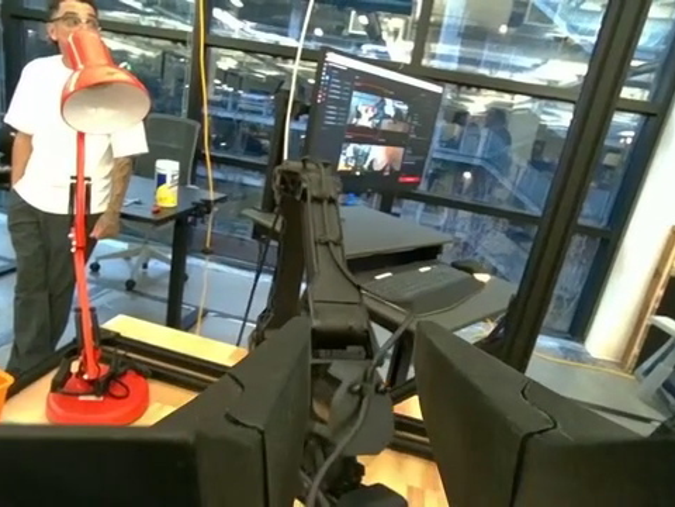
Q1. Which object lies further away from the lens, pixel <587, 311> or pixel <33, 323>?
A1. Pixel <587, 311> lies farther out.

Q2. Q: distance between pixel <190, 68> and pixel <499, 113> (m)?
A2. I get 2.12 m.

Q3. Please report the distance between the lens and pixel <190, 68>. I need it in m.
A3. Somewhere near 3.16 m.

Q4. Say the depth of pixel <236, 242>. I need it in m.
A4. Its depth is about 3.32 m.

